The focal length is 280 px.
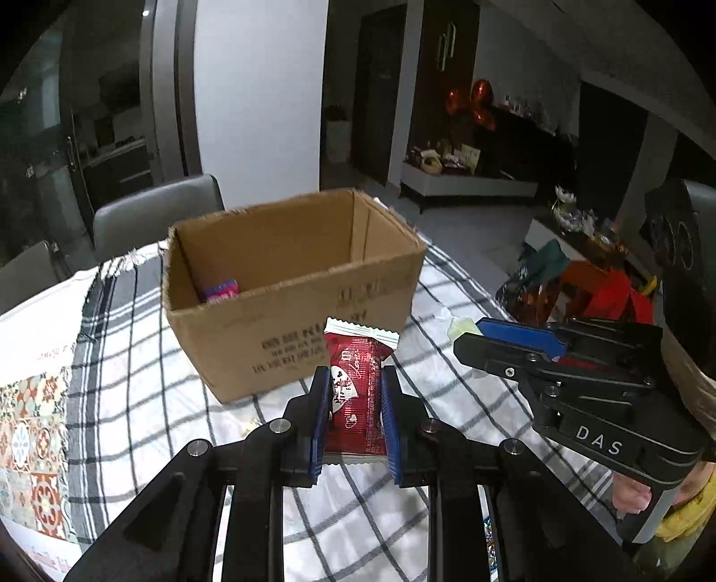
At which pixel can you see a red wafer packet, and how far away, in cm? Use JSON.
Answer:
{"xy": [358, 394], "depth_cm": 10.8}

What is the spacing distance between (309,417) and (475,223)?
2.633 metres

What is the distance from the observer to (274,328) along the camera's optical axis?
8.73 inches

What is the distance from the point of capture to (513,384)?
0.313 m

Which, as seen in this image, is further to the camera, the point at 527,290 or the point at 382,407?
the point at 527,290

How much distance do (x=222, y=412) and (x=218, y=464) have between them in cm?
23.8

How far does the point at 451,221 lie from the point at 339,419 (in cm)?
247.4

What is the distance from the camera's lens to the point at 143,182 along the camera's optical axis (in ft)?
7.261

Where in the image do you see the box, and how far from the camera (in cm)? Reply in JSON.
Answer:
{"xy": [287, 287], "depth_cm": 19.7}

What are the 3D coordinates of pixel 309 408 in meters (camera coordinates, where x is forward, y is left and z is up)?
(0.090, 0.016, -0.036)

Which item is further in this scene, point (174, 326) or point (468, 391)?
point (468, 391)

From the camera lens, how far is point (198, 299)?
1.007ft

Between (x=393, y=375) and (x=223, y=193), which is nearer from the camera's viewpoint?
(x=393, y=375)

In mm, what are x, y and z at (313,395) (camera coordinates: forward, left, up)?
(98, 15, -34)

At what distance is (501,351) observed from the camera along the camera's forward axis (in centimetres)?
12.3

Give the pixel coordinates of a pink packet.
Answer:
(222, 291)

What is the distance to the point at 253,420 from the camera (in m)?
0.261

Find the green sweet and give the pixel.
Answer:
(461, 326)

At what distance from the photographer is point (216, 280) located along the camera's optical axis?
322 millimetres

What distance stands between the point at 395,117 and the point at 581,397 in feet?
9.275

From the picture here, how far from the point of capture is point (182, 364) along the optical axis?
0.301 meters
